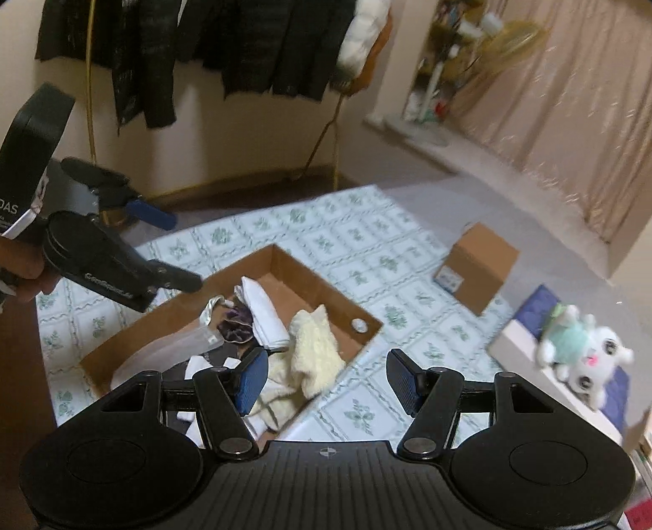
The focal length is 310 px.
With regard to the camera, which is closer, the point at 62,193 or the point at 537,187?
the point at 62,193

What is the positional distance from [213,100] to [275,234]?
100.9cm

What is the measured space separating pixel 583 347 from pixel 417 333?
0.971 ft

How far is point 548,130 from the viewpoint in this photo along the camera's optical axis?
1.444 m

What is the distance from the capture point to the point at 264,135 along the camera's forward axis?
149.4cm

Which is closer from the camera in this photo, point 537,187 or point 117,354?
point 117,354

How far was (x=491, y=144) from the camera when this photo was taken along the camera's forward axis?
5.940 ft

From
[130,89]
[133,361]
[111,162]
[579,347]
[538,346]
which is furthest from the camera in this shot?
[111,162]

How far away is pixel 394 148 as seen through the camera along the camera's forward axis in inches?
61.44

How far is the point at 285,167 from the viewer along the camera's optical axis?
173.3cm

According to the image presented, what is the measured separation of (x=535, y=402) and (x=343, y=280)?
485 mm

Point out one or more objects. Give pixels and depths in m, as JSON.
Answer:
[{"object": "closed small cardboard box", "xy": [477, 266], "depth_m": 0.530}, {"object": "plush toy", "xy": [584, 350], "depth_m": 0.367}, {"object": "folded white cloth", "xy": [264, 313], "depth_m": 0.412}, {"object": "open cardboard box", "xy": [324, 283], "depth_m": 0.448}, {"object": "dark purple scrunchie", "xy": [235, 327], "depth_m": 0.401}, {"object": "pale yellow towel", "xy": [314, 341], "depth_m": 0.313}]

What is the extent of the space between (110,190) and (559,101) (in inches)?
84.76

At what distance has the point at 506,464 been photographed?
0.044m

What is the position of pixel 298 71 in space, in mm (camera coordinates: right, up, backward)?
(-81, 578, -811)

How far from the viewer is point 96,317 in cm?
37.4

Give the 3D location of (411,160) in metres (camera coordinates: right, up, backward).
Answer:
(0.433, 0.533, -1.504)

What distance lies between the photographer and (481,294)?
0.540 metres
